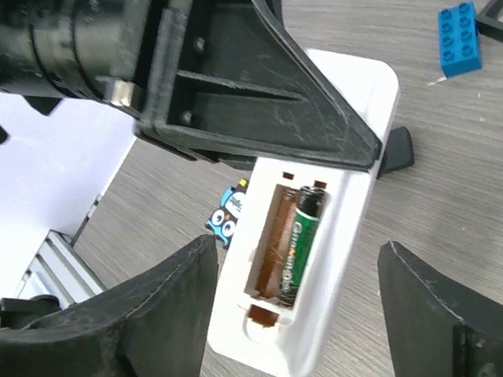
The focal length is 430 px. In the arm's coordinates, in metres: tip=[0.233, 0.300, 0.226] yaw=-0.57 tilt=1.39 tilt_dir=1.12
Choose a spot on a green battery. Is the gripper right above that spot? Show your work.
Green battery: pixel (310, 195)
Going straight down, the gripper lands at: (324, 264)
Error right in the image ≈ 0.001 m
Error up in the image ≈ 0.024 m
Image right, in the arm's axes = (cos(yaw), sin(yaw)) = (cos(-0.57), sin(-0.57)) = (0.842, -0.540)
Image up, in the arm's axes = (-sin(yaw), cos(yaw)) = (0.540, 0.842)
Move = error right · image right + error up · image up = 0.001 · (0.842, -0.540) + 0.024 · (0.540, 0.842) = (0.014, 0.020) m
Target = tip + move = (0.233, 0.300) + (0.014, 0.020) = (0.247, 0.320) m
Distance to move = √(0.014² + 0.020²) = 0.024 m
Lined up (within 0.02 m)? 0.024 ≥ 0.02, so no
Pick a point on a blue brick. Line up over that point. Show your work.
Blue brick: pixel (456, 18)
Going straight down, the gripper lands at: (324, 264)
Error right in the image ≈ 0.048 m
Error up in the image ≈ 0.272 m
Image right, in the arm's axes = (cos(yaw), sin(yaw)) = (cos(-0.57), sin(-0.57)) = (0.842, -0.540)
Image up, in the arm's axes = (-sin(yaw), cos(yaw)) = (0.540, 0.842)
Move = error right · image right + error up · image up = 0.048 · (0.842, -0.540) + 0.272 · (0.540, 0.842) = (0.187, 0.203) m
Target = tip + move = (0.233, 0.300) + (0.187, 0.203) = (0.420, 0.503) m
Distance to move = √(0.187² + 0.203²) = 0.276 m
Lined up already (within 0.02 m)? 0.276 ≥ 0.02, so no
